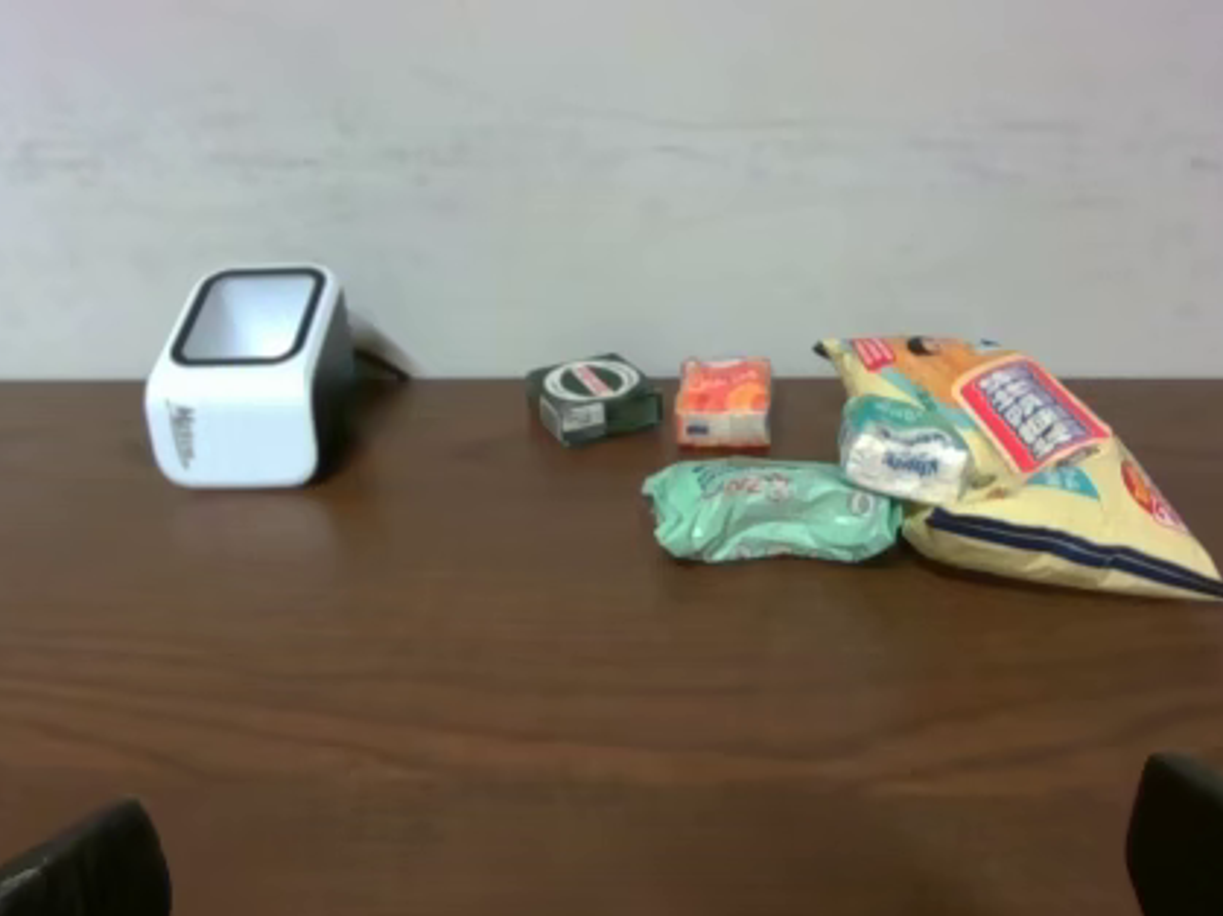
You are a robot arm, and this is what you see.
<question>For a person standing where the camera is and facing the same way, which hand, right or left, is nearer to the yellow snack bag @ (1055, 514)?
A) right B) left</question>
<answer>A) right</answer>
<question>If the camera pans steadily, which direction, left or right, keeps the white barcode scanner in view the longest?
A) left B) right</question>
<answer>A) left</answer>
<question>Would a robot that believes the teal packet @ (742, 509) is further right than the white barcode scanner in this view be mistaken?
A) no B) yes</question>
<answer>A) no</answer>
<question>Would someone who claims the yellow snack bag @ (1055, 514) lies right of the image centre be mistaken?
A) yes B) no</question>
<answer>B) no</answer>
